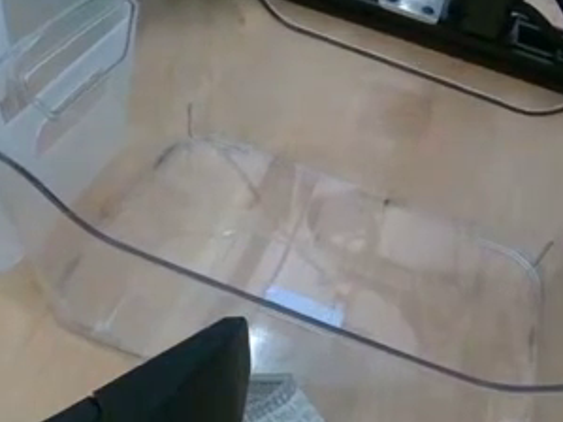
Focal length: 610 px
Tell me which of the surface at x=44, y=266 and the surface at x=230, y=159 sits nearer to the lens.

The surface at x=44, y=266

How far does the camera sit from the surface at x=228, y=23?

46 centimeters

Need depth of the surface at x=206, y=419 from the camera.

9 centimeters

